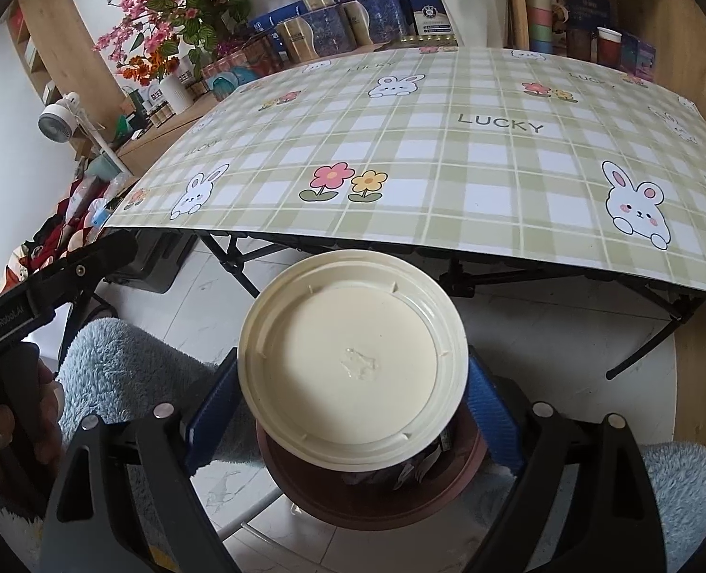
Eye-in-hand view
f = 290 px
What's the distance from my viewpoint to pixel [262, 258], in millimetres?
949 mm.
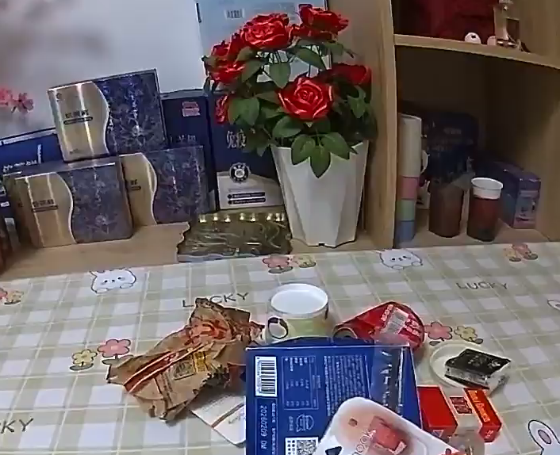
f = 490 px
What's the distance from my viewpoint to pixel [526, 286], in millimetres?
720 mm.
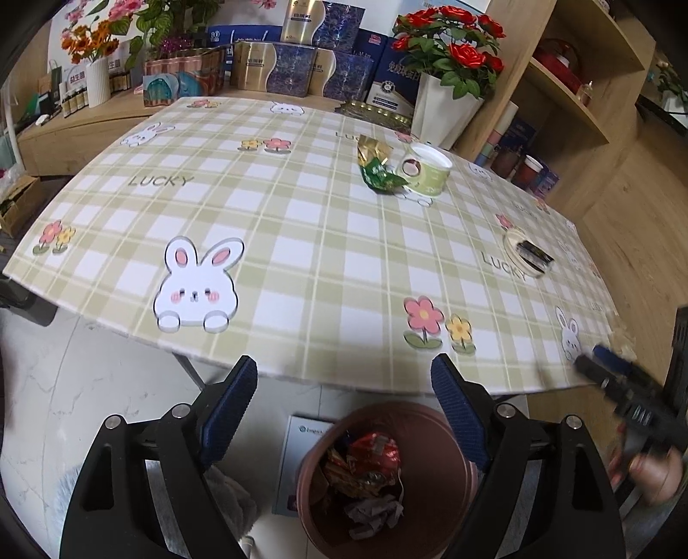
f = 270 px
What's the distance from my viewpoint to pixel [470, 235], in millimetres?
338 mm.
